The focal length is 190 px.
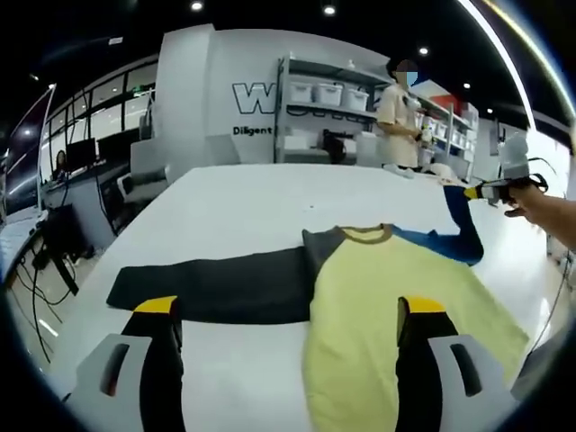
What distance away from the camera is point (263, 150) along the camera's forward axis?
2.502 meters

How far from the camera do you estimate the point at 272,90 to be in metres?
2.174

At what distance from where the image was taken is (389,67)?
40.83 inches

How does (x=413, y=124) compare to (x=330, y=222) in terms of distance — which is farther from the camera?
(x=413, y=124)

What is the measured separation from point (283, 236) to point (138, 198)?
5.840 ft

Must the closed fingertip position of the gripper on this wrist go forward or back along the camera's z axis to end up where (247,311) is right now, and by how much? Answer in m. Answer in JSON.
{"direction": "forward", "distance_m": 0.075}

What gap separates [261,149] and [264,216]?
89.62 inches

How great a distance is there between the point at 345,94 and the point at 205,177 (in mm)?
1990

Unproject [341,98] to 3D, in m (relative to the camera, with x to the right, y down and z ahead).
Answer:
(0.597, -1.424, 1.956)

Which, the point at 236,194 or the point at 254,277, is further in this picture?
the point at 236,194

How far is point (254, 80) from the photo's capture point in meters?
2.054

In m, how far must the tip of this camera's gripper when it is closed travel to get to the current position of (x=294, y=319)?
0.098

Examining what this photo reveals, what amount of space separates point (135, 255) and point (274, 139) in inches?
96.94

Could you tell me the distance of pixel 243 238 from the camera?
0.347 m

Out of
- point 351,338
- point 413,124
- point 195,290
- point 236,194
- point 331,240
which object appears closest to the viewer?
point 351,338

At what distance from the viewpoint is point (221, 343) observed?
0.522 feet

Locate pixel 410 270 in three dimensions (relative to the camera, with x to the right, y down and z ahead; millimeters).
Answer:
(197, 91, 265)

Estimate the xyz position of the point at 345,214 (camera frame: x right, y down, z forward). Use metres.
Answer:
(0.130, -0.003, 0.460)

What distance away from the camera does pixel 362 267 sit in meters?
0.274

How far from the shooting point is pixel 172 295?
20.0 cm

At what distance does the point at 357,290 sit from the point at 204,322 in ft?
0.652

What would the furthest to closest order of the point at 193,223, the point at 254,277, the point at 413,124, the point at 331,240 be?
1. the point at 413,124
2. the point at 193,223
3. the point at 331,240
4. the point at 254,277

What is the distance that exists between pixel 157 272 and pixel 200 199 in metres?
0.317

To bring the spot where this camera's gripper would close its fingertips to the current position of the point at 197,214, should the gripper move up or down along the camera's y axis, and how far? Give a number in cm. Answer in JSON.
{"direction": "up", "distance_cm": 5.3}

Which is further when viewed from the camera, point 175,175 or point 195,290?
point 175,175

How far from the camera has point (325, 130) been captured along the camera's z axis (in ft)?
8.410

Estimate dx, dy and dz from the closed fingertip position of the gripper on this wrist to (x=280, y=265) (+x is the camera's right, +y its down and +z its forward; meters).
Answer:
(-0.015, 0.024, 0.154)
